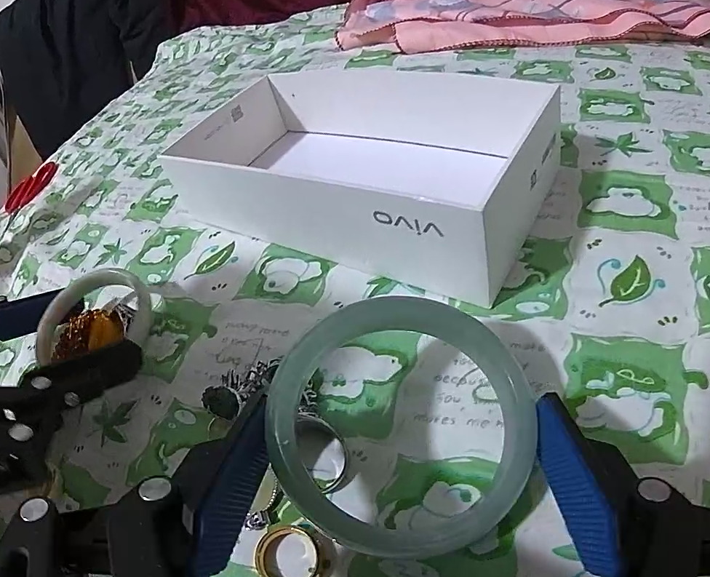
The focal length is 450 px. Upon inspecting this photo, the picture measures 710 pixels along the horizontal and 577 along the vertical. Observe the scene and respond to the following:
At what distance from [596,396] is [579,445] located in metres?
0.047

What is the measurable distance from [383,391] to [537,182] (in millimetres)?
100

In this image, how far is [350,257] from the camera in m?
0.180

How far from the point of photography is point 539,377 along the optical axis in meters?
0.130

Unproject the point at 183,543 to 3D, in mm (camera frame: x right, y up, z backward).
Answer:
(-31, -43, -64)

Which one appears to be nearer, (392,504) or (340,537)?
(340,537)

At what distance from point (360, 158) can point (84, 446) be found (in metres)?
0.201

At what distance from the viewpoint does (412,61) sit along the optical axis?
0.324 metres

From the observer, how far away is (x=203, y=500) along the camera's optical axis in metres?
0.071

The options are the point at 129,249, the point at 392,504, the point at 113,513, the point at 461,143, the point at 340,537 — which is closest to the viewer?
the point at 113,513

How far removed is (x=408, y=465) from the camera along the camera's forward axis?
12.6 cm

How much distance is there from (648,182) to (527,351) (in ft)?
0.364

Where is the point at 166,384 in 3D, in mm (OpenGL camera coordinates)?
(-80, -40, -173)

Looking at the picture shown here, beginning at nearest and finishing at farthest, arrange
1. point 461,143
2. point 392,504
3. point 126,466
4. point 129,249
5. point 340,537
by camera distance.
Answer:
point 340,537, point 392,504, point 126,466, point 461,143, point 129,249

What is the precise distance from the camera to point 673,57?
0.248 meters

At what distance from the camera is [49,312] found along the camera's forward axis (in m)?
0.178

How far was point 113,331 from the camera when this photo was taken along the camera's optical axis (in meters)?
0.186

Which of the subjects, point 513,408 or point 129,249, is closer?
point 513,408

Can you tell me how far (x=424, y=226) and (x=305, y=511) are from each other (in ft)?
0.301

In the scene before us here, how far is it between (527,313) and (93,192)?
14.23 inches

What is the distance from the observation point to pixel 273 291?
0.192 metres

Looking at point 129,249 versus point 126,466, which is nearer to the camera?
point 126,466

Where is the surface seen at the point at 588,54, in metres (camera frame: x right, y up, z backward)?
(0.172, 0.179, -0.271)
